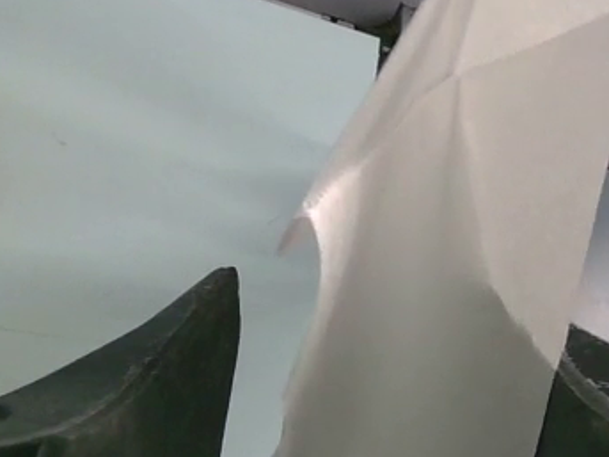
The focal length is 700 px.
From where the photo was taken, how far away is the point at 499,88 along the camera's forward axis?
0.09 meters

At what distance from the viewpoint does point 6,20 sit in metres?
0.67

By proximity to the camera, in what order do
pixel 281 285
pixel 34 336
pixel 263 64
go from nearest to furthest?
pixel 34 336
pixel 281 285
pixel 263 64

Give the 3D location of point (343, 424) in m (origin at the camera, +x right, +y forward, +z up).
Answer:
(0.006, 0.104, -0.029)

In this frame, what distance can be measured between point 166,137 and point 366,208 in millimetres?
570

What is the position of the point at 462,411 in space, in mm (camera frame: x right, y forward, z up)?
(22, 97, -26)

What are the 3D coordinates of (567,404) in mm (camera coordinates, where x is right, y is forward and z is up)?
(34, 87, -23)

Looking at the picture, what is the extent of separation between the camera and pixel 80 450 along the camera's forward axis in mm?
70

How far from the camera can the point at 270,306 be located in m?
0.58

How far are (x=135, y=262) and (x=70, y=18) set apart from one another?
27.4cm

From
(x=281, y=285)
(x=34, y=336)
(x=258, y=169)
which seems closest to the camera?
(x=34, y=336)

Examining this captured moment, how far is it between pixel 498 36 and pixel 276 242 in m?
0.54

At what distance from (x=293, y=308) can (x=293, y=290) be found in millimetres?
16

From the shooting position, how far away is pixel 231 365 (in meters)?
0.14

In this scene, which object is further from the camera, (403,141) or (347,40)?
(347,40)

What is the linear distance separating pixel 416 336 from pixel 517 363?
0.01 meters

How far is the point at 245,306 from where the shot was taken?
57.8 cm

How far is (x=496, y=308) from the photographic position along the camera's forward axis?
0.09m

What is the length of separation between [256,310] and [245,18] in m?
0.34

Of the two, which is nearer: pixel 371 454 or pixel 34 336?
pixel 371 454

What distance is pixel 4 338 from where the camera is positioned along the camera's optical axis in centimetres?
51.6

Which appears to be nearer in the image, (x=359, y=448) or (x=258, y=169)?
(x=359, y=448)

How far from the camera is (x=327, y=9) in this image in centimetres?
85.2
